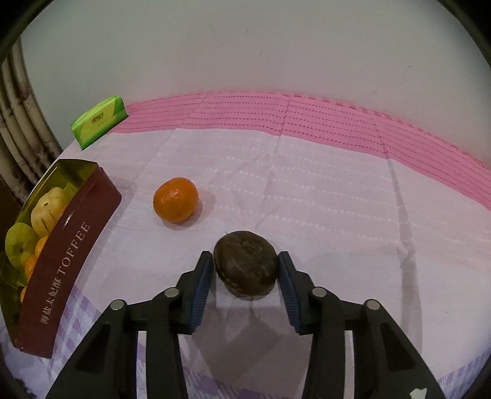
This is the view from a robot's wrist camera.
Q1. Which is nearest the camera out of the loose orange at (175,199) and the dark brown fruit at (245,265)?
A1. The dark brown fruit

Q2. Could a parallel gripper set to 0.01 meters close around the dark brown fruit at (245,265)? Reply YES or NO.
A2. NO

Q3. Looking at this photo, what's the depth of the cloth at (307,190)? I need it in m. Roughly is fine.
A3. 0.16 meters

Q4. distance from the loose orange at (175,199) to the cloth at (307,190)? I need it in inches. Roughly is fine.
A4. 4 inches

